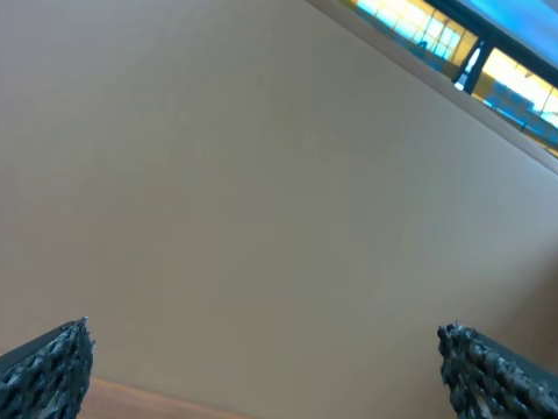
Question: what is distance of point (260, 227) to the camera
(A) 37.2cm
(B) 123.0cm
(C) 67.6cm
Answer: (C) 67.6cm

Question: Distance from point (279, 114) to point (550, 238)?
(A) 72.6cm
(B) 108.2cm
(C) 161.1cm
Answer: (A) 72.6cm

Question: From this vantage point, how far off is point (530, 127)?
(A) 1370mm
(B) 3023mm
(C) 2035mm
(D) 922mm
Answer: (B) 3023mm

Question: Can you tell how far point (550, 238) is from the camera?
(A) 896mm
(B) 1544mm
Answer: (A) 896mm

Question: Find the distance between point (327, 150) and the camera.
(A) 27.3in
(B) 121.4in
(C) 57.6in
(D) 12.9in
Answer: (A) 27.3in

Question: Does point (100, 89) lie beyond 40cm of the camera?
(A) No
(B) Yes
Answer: (B) Yes

